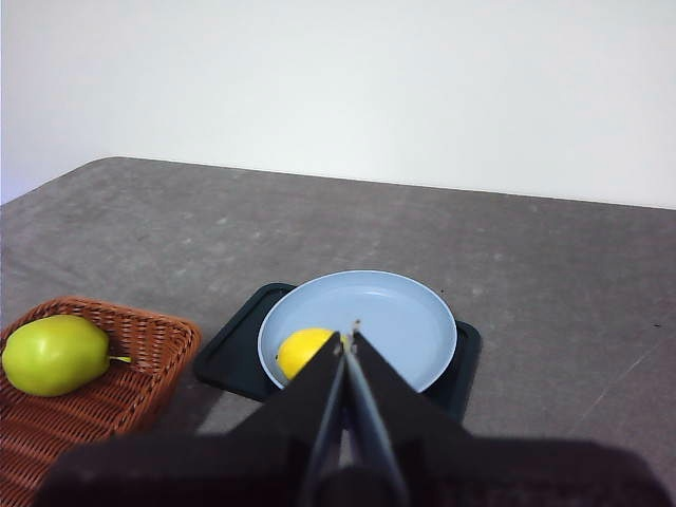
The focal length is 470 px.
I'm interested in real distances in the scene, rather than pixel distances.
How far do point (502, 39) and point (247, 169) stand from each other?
0.497 m

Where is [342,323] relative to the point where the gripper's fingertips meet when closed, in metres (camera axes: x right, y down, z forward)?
(-0.005, 0.048, 0.388)

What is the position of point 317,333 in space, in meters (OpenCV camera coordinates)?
(-0.027, 0.074, 0.434)

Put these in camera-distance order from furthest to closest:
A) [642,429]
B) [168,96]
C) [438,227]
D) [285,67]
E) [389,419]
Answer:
[168,96] > [285,67] > [438,227] > [642,429] > [389,419]

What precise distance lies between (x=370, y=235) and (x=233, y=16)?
0.429 m

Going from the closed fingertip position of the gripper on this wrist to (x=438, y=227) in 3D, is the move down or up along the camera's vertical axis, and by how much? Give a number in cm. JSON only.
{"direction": "up", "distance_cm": 6.5}

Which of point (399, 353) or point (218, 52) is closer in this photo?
point (399, 353)

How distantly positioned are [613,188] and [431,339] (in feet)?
1.428

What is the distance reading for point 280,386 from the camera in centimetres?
42.4

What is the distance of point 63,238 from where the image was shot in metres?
0.727

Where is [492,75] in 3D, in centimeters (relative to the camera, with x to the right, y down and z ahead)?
(21.2, -25.6, 69.3)

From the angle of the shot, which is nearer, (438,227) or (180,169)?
(438,227)

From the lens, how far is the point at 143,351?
18.49 inches

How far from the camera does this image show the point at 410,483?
0.064 meters

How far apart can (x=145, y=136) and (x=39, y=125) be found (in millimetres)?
271

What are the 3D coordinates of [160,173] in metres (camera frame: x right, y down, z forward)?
(-0.358, -0.151, 0.918)

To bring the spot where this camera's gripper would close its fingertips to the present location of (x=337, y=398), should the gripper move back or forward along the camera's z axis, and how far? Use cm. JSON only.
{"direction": "back", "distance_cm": 2.0}

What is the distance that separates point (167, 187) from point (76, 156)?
336 millimetres

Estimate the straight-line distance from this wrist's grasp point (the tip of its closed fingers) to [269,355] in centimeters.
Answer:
35.6

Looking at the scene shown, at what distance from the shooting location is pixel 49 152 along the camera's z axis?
41.83 inches

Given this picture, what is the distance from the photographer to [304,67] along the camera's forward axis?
2.564 feet

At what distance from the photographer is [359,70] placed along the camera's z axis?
754 mm

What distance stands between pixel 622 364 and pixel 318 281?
318mm

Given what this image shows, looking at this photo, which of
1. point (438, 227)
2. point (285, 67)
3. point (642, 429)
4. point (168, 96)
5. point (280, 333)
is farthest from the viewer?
point (168, 96)

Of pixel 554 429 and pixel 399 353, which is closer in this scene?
pixel 554 429

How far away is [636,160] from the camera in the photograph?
2.259 ft

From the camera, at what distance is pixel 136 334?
0.468m
